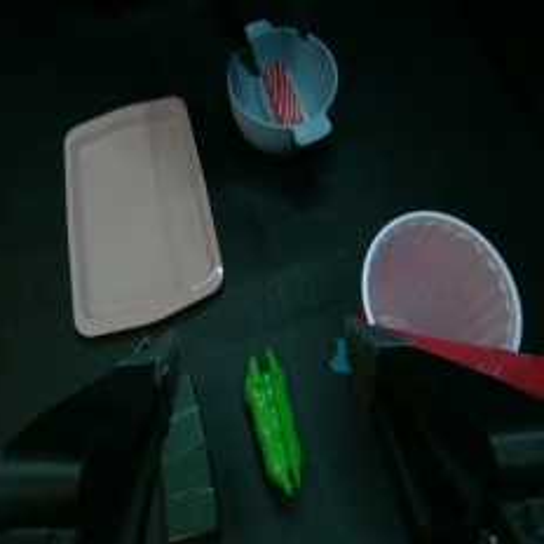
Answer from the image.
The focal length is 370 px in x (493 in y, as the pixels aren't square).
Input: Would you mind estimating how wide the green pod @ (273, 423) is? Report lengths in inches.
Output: 1.3 in.
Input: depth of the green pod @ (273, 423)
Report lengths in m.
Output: 0.300 m.
